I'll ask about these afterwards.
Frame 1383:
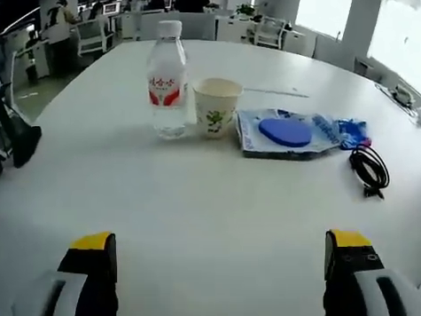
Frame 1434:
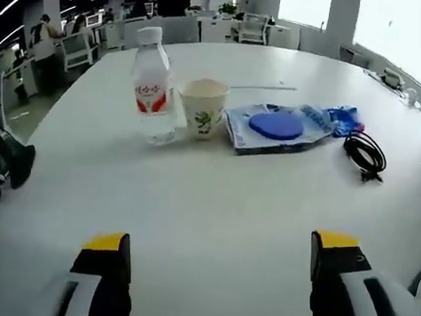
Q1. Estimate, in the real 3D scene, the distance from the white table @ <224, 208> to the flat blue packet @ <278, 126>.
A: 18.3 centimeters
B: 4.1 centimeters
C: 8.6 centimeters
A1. A

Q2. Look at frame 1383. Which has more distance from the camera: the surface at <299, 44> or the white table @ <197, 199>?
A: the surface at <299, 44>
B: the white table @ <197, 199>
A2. A

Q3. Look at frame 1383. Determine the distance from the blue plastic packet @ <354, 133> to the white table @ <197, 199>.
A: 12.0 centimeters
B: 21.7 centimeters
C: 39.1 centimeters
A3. C

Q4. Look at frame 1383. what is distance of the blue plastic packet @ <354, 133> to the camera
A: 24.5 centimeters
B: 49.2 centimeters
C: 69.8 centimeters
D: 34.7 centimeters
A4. D

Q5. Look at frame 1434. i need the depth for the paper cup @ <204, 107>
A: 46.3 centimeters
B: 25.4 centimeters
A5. B

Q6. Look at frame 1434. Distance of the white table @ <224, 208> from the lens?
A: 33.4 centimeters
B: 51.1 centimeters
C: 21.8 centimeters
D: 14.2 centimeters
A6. C

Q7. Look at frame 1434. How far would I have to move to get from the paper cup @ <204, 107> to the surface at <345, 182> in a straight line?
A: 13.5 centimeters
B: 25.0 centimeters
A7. B

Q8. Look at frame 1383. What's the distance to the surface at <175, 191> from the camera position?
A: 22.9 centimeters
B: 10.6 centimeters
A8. A

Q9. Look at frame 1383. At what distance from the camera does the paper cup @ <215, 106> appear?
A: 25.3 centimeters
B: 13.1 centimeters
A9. A

